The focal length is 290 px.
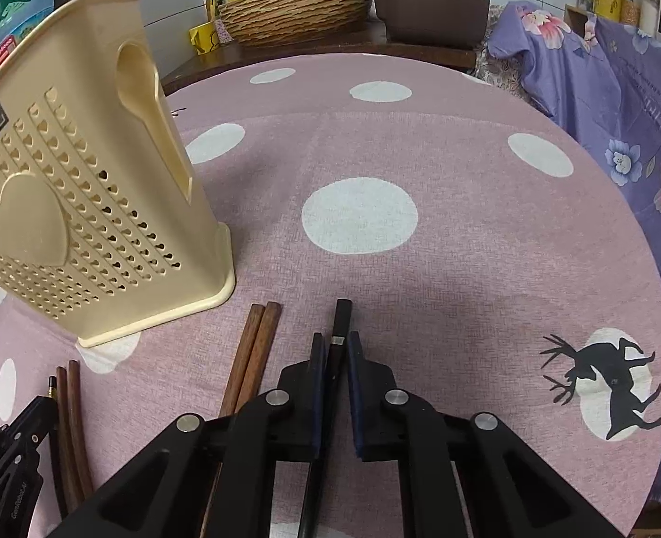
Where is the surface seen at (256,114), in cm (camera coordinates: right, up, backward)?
(-8.2, 16.9, -28.0)

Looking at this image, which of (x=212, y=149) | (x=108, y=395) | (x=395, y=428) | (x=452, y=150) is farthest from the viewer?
(x=212, y=149)

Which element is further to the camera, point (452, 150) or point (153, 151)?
point (452, 150)

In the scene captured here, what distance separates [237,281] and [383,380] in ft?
0.335

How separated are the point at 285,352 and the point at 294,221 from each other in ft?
0.270

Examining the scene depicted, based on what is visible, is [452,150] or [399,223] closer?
[399,223]

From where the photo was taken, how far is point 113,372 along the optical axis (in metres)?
0.132

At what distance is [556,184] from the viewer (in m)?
0.174

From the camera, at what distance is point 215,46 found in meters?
0.670

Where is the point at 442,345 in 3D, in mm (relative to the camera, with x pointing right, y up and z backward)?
(51, -35, -124)

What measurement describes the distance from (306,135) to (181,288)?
0.559ft

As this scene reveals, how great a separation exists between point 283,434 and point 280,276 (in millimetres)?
99

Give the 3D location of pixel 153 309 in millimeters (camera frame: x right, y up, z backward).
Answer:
(-100, -23, -140)

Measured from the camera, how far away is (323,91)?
11.55 inches

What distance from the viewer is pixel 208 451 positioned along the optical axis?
0.196 ft

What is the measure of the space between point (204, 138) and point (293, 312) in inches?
9.17

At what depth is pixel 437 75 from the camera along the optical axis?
305 millimetres

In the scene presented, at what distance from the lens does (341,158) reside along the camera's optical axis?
0.687 ft

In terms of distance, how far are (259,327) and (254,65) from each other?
1.633 feet

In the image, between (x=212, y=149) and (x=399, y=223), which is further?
(x=212, y=149)

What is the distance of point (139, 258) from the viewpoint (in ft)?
0.357

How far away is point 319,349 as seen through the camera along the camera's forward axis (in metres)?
0.108

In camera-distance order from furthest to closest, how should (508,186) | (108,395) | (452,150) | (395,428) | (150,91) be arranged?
(452,150)
(508,186)
(108,395)
(150,91)
(395,428)
